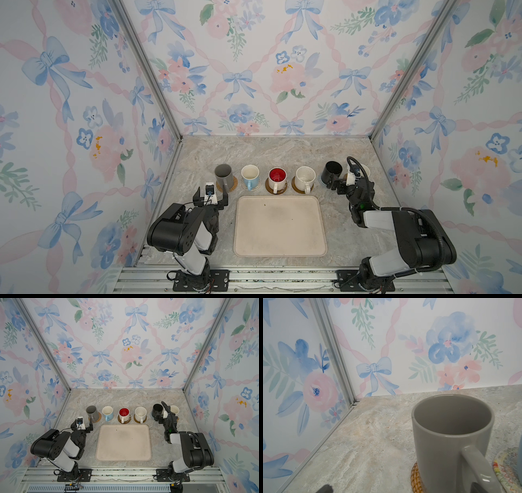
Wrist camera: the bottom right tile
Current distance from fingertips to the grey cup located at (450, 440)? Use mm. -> 56
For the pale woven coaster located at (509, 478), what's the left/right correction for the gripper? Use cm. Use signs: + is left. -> -16.0
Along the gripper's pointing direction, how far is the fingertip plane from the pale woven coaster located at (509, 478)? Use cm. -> 7.0
